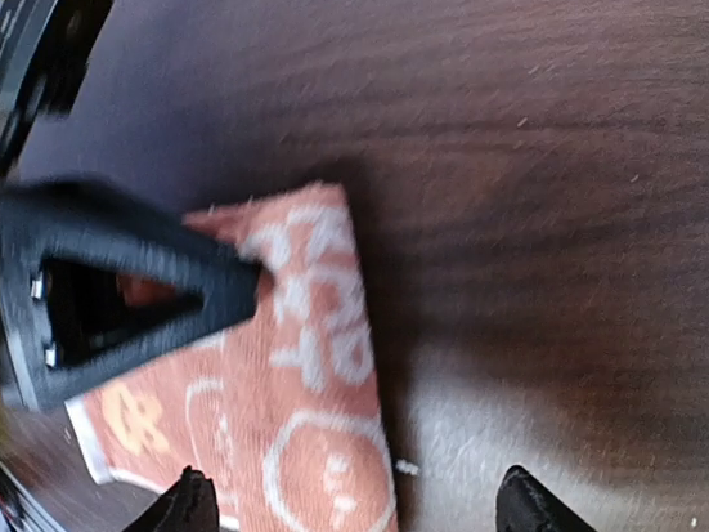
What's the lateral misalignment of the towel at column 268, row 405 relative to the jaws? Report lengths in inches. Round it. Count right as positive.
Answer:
-1
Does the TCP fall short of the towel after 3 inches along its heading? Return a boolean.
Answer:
false
